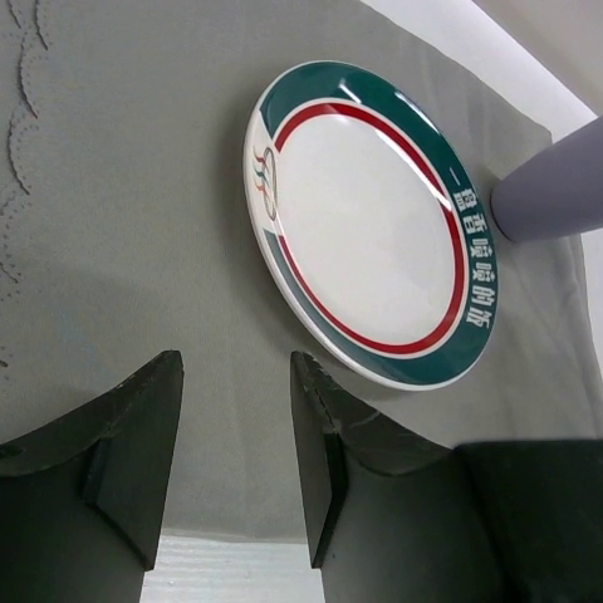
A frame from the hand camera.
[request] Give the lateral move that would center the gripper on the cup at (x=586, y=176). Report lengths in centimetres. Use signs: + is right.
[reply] 22.8
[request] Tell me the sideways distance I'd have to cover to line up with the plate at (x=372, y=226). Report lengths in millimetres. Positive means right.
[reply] 73
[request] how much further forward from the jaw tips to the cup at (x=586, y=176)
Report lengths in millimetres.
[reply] 197
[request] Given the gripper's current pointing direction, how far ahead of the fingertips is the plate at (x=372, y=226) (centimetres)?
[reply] 14.4
